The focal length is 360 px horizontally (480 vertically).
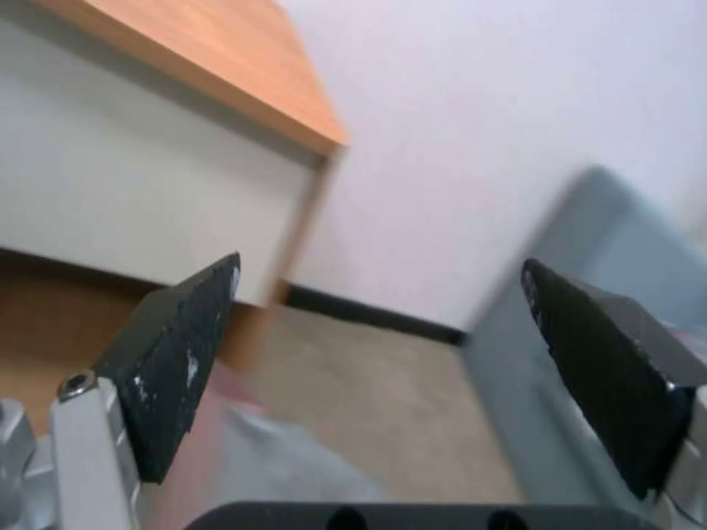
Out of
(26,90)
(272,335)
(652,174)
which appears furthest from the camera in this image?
(652,174)

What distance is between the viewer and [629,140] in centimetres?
93.2

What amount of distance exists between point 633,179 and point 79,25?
1253 millimetres

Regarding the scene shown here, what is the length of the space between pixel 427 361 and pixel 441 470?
27.4 centimetres

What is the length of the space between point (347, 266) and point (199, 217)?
0.58m

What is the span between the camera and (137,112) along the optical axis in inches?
9.18

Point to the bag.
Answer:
[258,461]

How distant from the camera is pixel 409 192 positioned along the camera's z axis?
0.81 metres

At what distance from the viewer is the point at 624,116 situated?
890mm

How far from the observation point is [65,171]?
23.7 cm

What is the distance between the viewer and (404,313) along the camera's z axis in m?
1.01

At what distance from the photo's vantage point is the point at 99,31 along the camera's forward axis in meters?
0.20

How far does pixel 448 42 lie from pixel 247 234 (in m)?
0.52

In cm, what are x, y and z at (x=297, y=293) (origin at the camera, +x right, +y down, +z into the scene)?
(-13.5, 4.9, 86.3)

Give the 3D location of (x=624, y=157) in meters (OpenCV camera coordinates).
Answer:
(0.733, -0.219, 0.958)

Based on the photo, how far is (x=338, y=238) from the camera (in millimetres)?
812

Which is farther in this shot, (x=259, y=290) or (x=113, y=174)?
(x=259, y=290)
